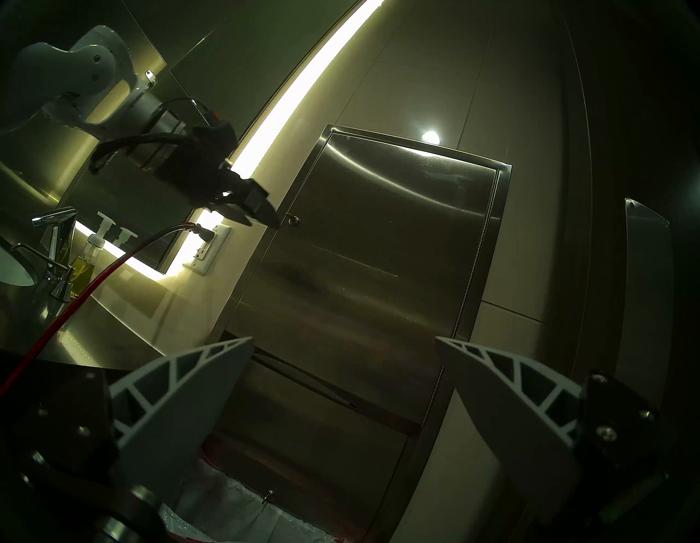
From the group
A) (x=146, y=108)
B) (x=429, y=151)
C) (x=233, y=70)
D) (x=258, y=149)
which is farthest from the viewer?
(x=233, y=70)

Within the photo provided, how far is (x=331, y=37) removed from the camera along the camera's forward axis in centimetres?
75.6

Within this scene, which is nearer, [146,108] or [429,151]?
[146,108]

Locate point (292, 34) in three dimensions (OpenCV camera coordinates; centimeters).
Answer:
(-17.5, -77.7, 76.6)

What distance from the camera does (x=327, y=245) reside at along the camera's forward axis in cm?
52.1

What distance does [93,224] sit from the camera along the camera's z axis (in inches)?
23.91

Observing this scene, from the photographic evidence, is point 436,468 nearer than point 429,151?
Yes

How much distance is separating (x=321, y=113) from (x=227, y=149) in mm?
418

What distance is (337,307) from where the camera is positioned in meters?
0.478

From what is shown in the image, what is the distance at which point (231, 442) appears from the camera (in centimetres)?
45.6

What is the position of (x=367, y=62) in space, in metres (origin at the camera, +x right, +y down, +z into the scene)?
(0.065, -0.609, 0.714)

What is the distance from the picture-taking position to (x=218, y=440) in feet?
1.522

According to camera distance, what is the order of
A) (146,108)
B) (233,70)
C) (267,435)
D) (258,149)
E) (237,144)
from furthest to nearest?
(233,70) → (258,149) → (267,435) → (237,144) → (146,108)

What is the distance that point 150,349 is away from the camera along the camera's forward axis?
509mm

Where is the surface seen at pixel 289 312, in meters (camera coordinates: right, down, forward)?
(-0.103, 0.080, 0.489)

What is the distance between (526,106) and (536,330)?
55.3 cm

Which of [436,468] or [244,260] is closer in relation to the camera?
[436,468]

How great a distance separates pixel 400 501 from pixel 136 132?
60.5cm

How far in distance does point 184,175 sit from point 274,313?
0.925 feet

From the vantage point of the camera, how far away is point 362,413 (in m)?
0.418

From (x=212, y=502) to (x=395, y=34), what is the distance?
4.380 ft

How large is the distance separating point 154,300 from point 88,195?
0.448m

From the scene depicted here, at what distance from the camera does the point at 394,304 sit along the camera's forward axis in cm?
46.3
